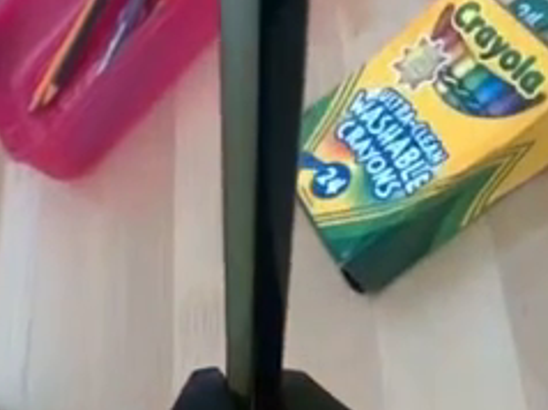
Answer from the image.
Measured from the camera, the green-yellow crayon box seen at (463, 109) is 10 inches away.
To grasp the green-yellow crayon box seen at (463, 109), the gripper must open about 4 inches.
